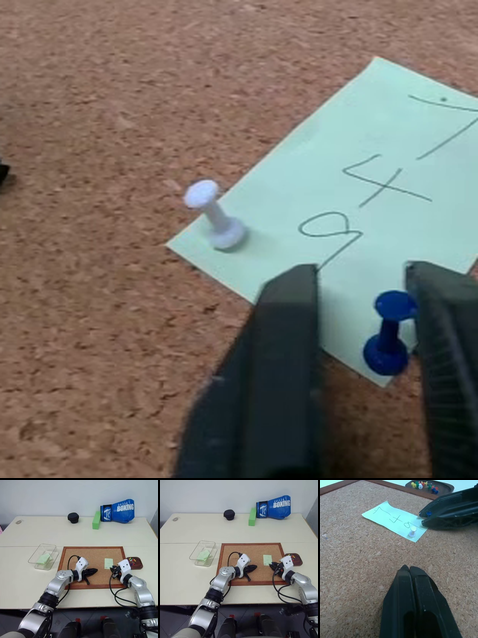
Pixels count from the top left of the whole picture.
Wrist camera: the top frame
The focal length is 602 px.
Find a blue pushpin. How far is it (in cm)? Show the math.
Location: (390, 329)
Opposite edges: (382, 375), (395, 291)
Size in pixels = √((395 − 382)² + (375 − 291)²) = 85 px
Actual size ≈ 1.4 cm
Depth = focal length × actual size / size in pixels = 602 × 1.4 / 85 = 9.9 cm
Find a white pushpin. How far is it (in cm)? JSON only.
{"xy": [216, 214], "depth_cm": 11.3}
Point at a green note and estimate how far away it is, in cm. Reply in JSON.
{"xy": [394, 200], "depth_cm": 12.5}
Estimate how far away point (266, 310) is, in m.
0.080
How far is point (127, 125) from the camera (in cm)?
14.1
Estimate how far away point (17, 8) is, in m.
0.179
